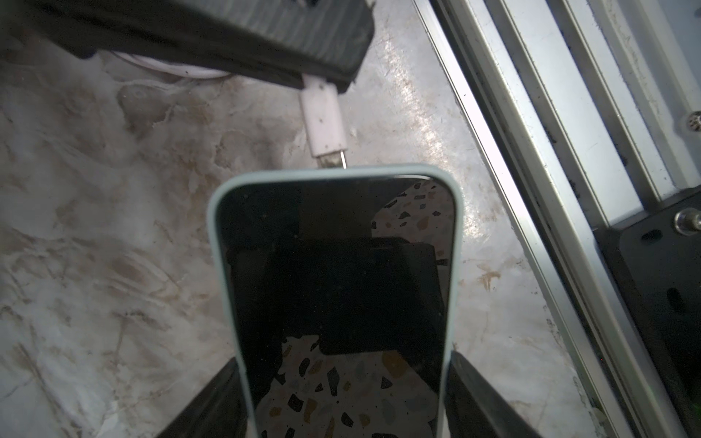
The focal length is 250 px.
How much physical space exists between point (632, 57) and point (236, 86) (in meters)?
0.231

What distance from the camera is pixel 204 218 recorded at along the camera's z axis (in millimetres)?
157

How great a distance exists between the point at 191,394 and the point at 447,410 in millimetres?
159

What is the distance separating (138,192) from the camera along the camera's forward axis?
0.525ft

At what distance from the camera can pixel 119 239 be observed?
16.1cm

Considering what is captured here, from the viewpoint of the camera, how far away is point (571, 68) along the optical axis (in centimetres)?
14.2

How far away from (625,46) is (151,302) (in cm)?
31.9

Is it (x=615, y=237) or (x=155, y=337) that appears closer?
(x=615, y=237)

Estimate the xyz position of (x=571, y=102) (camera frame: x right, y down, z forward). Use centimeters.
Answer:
(13.1, -6.8, 14.2)

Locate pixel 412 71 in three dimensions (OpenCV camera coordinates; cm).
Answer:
(4.0, -8.8, 14.8)

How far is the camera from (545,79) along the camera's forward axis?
14.3cm

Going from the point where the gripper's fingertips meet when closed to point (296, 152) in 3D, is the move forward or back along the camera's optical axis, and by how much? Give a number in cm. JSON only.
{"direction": "forward", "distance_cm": 5.8}

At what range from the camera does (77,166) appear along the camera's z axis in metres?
0.163

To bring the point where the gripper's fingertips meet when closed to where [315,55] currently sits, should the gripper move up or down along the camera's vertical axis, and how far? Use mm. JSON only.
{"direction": "up", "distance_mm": 88}

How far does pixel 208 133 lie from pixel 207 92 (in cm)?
2.4

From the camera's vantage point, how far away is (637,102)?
14.0 centimetres

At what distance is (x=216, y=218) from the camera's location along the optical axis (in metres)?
0.070

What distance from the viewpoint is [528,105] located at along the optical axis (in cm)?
14.4

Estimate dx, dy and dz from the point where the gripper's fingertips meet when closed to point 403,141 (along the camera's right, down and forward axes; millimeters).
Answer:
(35, -100, 53)

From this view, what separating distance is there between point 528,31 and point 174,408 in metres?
0.309

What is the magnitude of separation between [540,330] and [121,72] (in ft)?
0.993

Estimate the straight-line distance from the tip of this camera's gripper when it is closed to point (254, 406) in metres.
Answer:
0.034

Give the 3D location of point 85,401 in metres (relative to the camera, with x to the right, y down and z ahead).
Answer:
(-0.176, 0.109, 0.165)

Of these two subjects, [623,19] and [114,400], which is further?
[114,400]
